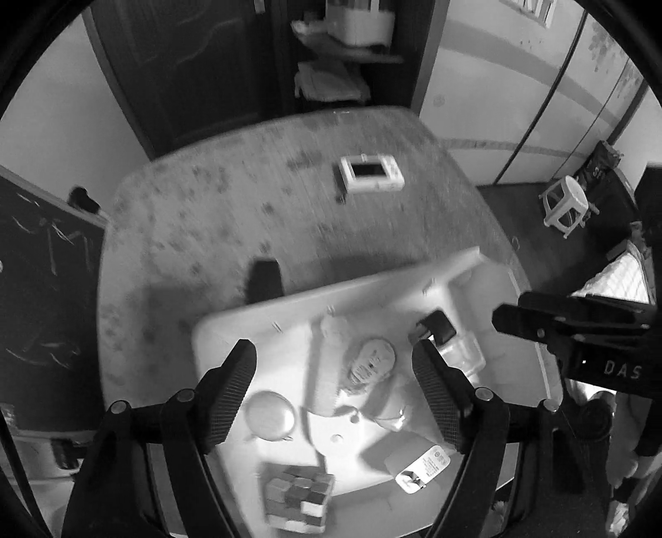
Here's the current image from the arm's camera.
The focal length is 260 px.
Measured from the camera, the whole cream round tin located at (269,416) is 0.227 meters away.
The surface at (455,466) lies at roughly 0.208 meters from the camera.
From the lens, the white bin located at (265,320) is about 0.232 meters away.
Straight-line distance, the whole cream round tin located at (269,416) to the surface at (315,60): 1.312 meters.
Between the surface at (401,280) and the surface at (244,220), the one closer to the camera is the surface at (401,280).
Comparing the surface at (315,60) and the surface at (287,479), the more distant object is the surface at (315,60).
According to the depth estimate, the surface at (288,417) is 0.229 meters from the camera.
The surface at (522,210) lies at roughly 1.209 meters from the camera.
